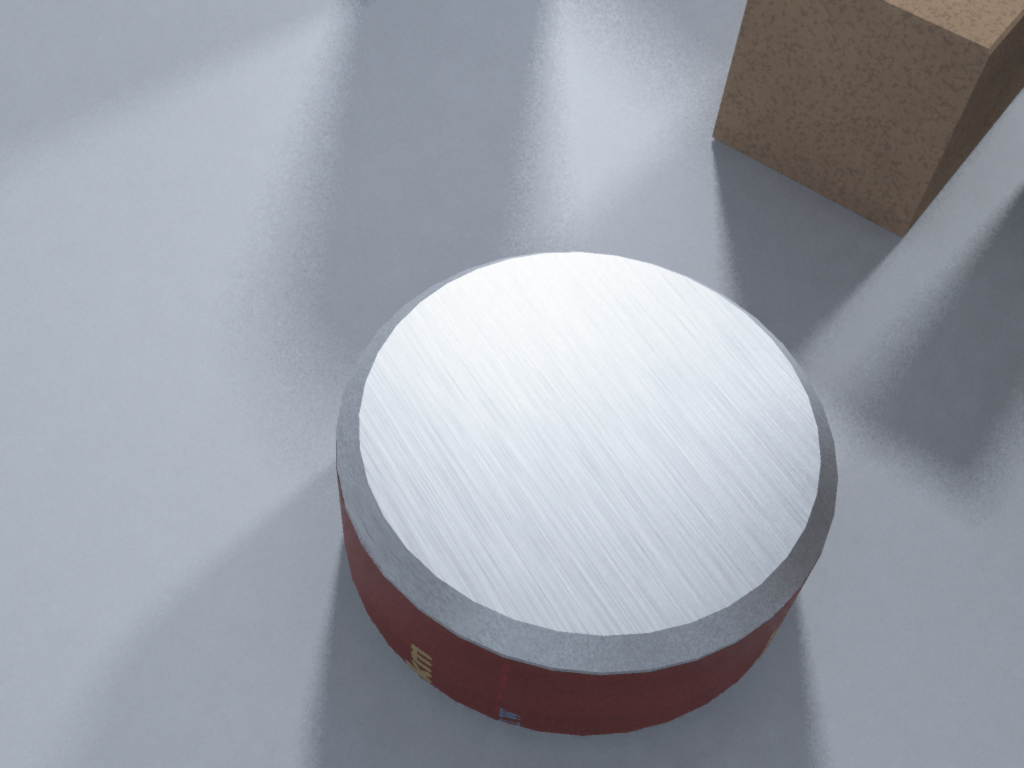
Depth estimate for the can at [580, 490], please. Measure in centimeters. Roughly is fine.
Answer:
19 cm from the camera.
What depth would a depth sensor at the camera report for the surface at [609, 335]? Measure in centimeters. Roughly is fine.
Answer:
Somewhere near 21 cm.
In this picture, how far from the camera is the surface at [900, 591]? Measure in centimeters. Roughly is fine.
Answer:
About 22 cm.
